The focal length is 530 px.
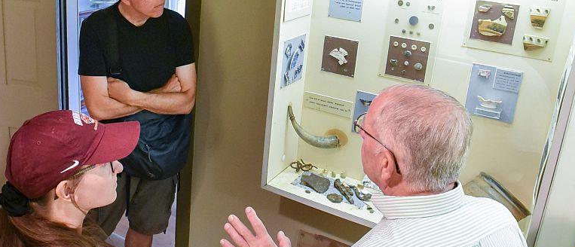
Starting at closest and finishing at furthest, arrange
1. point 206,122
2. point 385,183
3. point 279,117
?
1. point 385,183
2. point 279,117
3. point 206,122

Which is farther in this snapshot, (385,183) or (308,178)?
(308,178)

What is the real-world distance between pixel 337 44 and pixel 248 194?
1133 millimetres

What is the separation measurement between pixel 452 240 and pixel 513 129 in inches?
41.8

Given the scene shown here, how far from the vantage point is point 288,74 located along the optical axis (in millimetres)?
2746

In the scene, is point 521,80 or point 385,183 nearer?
point 385,183

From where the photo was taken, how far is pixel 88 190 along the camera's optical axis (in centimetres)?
158

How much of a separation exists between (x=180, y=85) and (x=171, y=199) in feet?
2.50

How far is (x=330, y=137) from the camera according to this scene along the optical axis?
116 inches

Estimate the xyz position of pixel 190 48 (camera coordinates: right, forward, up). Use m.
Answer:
(-0.56, 3.01, 0.43)

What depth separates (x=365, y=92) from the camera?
276 centimetres

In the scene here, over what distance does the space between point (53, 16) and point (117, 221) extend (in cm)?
147

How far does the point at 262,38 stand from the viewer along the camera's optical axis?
2.99m

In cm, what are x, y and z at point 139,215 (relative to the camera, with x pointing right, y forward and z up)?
(-90, 320, -56)

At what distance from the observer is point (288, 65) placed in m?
2.72

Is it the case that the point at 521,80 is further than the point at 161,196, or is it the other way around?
the point at 161,196

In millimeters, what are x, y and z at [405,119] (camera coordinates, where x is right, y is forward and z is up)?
(356, 1638, 14)

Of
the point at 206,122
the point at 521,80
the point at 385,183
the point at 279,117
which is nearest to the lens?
the point at 385,183

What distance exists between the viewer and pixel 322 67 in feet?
9.35

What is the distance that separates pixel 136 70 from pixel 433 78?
157 cm

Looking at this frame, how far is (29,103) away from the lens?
12.5 ft

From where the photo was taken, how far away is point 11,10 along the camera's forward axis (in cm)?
364

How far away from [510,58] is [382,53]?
59cm
